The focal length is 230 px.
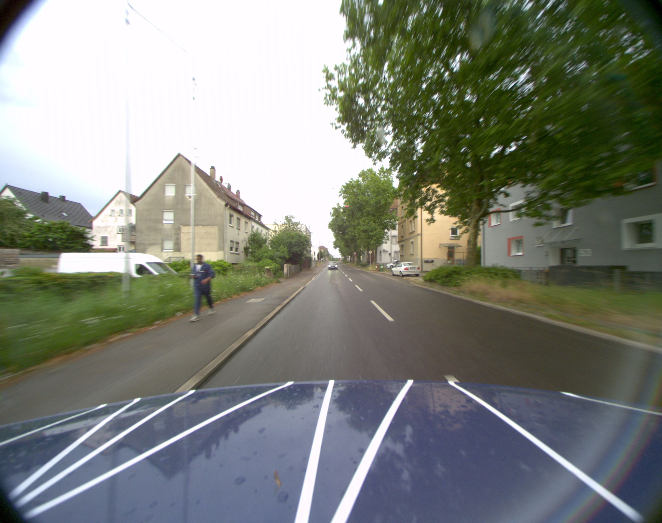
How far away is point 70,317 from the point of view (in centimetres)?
495

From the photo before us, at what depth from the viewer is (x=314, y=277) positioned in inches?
924

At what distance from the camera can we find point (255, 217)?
3465 cm

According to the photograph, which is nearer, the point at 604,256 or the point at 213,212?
the point at 604,256

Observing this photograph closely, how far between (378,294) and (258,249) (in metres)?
18.1

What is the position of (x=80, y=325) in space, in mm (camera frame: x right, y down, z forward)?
(-5250, 1290, 4846)

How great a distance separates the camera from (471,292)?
8.91 meters

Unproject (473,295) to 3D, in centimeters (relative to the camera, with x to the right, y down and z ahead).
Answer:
(540, 120, 888)

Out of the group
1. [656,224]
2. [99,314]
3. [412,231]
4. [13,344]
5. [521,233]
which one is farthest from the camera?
[412,231]

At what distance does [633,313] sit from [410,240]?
31917 mm

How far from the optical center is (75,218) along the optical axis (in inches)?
1526

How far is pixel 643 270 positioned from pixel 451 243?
2126 centimetres

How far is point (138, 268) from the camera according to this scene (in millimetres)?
14078

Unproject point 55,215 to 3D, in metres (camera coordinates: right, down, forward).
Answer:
(-42.44, -7.45, 35.67)

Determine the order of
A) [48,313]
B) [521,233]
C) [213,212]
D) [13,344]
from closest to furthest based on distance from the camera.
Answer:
[13,344] < [48,313] < [521,233] < [213,212]

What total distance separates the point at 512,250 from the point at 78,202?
65.4 meters

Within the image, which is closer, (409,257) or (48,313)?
(48,313)

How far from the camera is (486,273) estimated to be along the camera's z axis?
32.3ft

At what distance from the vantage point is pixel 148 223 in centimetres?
2327

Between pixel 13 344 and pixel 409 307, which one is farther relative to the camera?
pixel 409 307

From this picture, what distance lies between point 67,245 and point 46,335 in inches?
1031

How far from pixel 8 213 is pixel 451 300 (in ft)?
122

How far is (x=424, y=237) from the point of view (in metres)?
31.9
